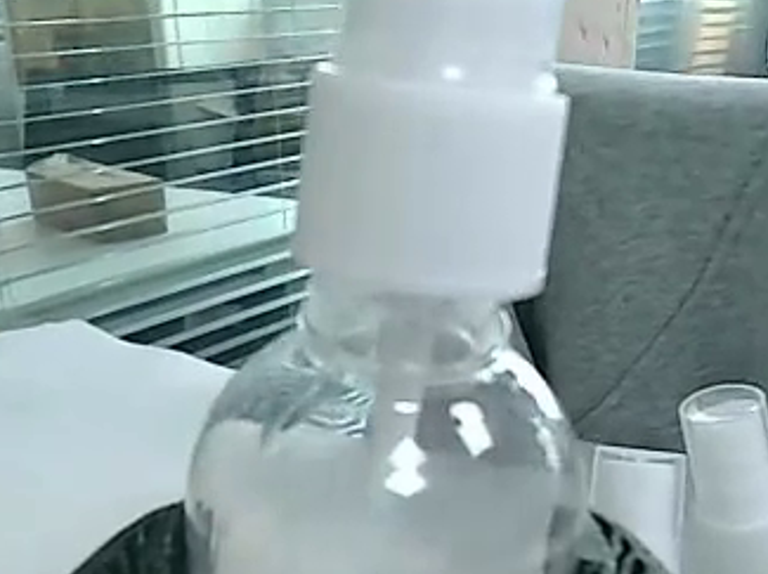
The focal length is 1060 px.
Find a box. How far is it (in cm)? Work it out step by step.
Pixel: (79, 197)
Edge pixels: (30, 184), (165, 218)
Apparent size = sqrt((165 - 30)**2 + (218 - 184)**2) = 139 px
Real size ~ 12.7 cm
Distance = focal length * real size / apparent size = 1060 * 12.7 / 139 = 96.8 cm
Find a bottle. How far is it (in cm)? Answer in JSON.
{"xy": [388, 480], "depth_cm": 10.6}
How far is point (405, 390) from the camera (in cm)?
10.6
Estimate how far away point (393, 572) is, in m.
0.108
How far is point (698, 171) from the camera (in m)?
0.461
